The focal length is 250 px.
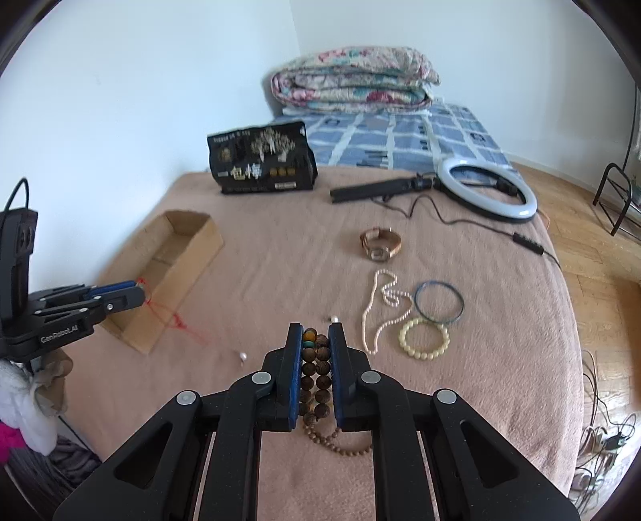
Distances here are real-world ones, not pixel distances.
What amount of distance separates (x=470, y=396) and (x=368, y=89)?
43.83 inches

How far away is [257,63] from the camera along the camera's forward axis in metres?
0.823

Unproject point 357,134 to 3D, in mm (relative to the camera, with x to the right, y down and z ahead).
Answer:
(143, -446, 739)

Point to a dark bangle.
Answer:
(439, 307)

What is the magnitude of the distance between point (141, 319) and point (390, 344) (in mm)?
326

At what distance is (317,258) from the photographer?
372 mm

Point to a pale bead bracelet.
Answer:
[425,338]

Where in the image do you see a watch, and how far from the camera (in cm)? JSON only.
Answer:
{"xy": [379, 245], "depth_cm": 36.3}

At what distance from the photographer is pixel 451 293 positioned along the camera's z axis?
293 mm

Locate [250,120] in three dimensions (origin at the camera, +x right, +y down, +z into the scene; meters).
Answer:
(-0.282, -0.646, 0.922)

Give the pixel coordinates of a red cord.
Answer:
[173, 317]

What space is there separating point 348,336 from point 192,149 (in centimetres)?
76.9

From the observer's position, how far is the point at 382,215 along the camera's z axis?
0.420 meters

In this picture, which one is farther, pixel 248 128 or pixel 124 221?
pixel 124 221

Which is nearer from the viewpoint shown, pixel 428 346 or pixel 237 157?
pixel 428 346

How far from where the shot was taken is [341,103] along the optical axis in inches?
36.42

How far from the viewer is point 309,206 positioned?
1.531 ft

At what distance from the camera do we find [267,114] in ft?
3.321

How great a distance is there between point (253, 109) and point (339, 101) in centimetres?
38.5

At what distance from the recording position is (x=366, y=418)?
0.060m

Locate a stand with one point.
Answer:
(485, 192)

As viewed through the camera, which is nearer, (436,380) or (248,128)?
(436,380)

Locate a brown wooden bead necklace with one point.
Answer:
(317, 377)
